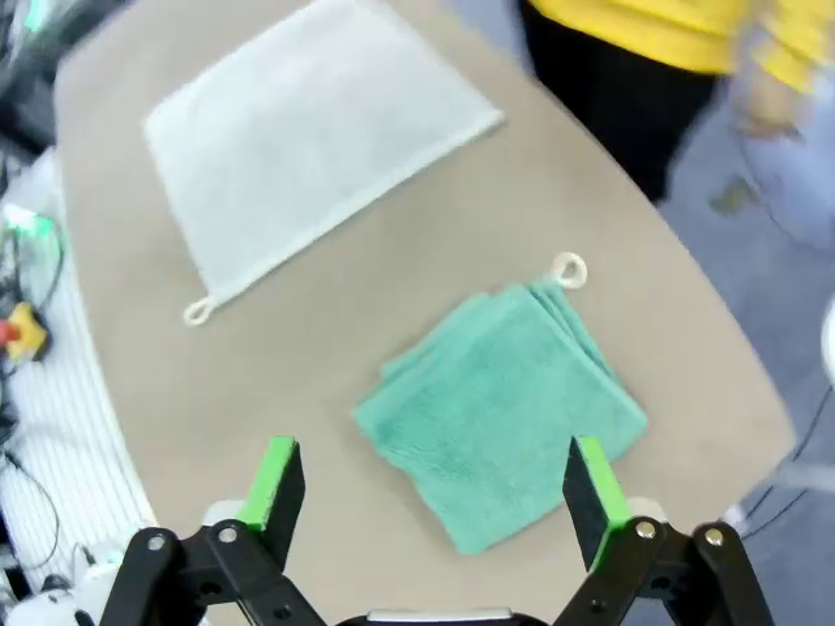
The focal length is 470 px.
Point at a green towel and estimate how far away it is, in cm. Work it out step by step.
Position in the image: (476, 411)
Edge pixels: (413, 480), (592, 340)
Size in the image = √((592 - 413)² + (480 - 340)²) = 227 px
True size ≈ 19.2 cm
Depth = focal length · true size / size in the image = 470 · 19.2 / 227 = 39.8 cm
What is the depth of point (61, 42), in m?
1.183
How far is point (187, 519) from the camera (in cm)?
41.6
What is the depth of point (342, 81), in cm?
50.6
